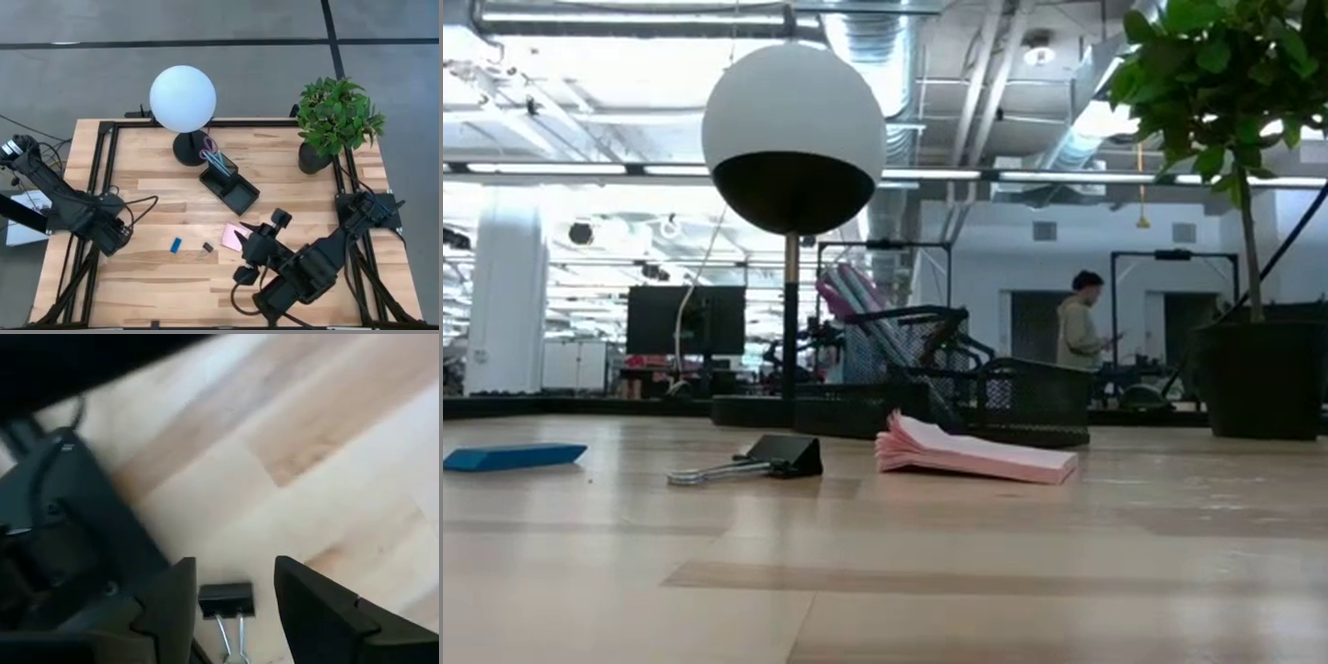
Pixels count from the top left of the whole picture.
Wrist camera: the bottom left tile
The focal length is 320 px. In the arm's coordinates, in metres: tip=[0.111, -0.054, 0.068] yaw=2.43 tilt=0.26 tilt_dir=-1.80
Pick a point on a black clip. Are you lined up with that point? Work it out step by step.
Black clip: pixel (226, 602)
Where the gripper would land: (243, 530)
Offset right in the picture ≈ -0.009 m
Offset up in the picture ≈ -0.041 m
Picture right, in the arm's axes = (cos(yaw), sin(yaw)) = (cos(2.43), sin(2.43)) = (-0.757, 0.653)
Picture up, in the arm's axes = (-sin(yaw), cos(yaw)) = (-0.653, -0.757)
Move = offset right × picture right + offset up × picture up = -0.009 × (-0.757, 0.653) + (-0.041) × (-0.653, -0.757) = (0.034, 0.025) m
Goal = tip + move = (0.111, -0.054) + (0.034, 0.025) = (0.145, -0.029) m
Distance to move = √(0.034² + 0.025²) = 0.042 m
Lined up (within 0.02 m)? 0.042 ≥ 0.02, so no
